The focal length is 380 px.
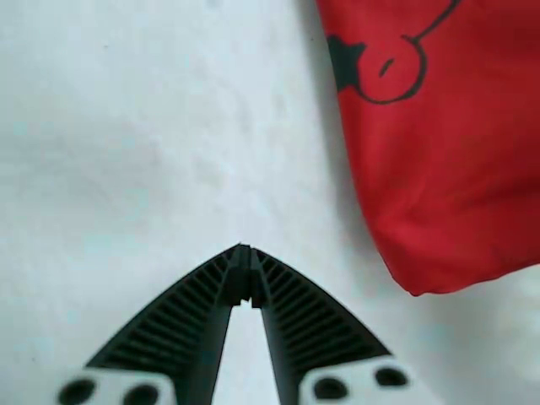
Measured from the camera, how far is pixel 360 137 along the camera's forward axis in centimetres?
16.4

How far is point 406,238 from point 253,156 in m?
0.078

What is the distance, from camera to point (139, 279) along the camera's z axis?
18.9 centimetres

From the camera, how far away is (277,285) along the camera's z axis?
10.9 cm

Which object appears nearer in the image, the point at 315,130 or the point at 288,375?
the point at 288,375

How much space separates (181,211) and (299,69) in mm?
85

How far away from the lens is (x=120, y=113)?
172 mm

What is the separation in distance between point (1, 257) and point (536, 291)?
266 mm

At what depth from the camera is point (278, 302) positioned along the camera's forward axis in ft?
0.332

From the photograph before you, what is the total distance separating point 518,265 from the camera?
0.170 meters

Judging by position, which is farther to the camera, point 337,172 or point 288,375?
point 337,172

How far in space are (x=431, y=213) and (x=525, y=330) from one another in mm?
87

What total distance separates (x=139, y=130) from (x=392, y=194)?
0.117 m

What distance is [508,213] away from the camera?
173mm

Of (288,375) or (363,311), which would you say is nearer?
(288,375)

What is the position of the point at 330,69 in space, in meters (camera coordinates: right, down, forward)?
(0.027, -0.059, 0.169)

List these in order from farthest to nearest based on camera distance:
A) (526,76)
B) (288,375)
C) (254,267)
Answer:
(526,76) > (254,267) > (288,375)

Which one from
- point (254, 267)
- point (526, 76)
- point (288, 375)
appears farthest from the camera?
point (526, 76)

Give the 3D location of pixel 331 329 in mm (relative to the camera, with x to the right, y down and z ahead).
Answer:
(14, 30, 90)

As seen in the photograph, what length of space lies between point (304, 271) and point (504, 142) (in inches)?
4.20

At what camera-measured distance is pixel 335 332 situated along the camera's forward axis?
0.090 m

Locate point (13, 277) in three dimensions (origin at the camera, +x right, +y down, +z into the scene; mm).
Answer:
(-126, 37, 188)

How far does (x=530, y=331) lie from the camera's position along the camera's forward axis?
196 millimetres
